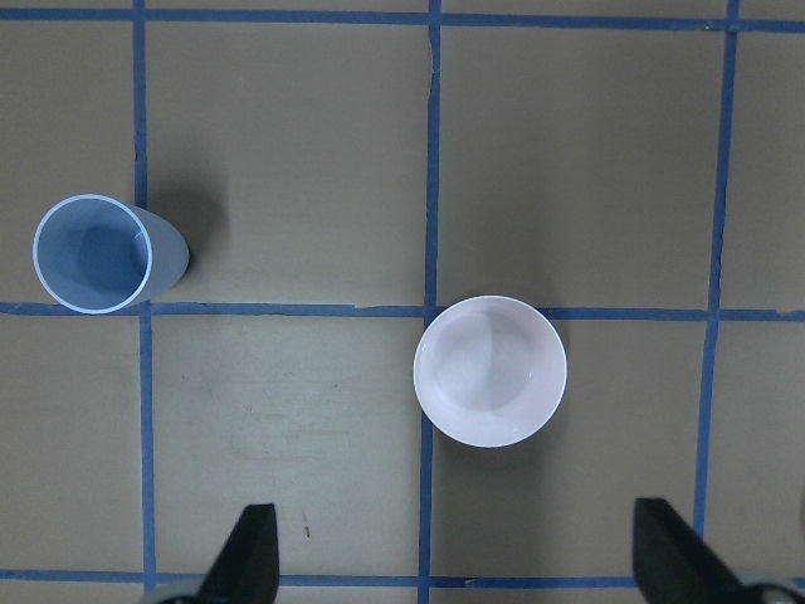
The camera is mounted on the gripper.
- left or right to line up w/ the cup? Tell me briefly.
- Hmm, left.
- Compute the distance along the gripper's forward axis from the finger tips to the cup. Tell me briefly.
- Roughly 317 mm ahead of the tips.
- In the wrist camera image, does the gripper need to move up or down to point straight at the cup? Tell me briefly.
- Up, in the image.
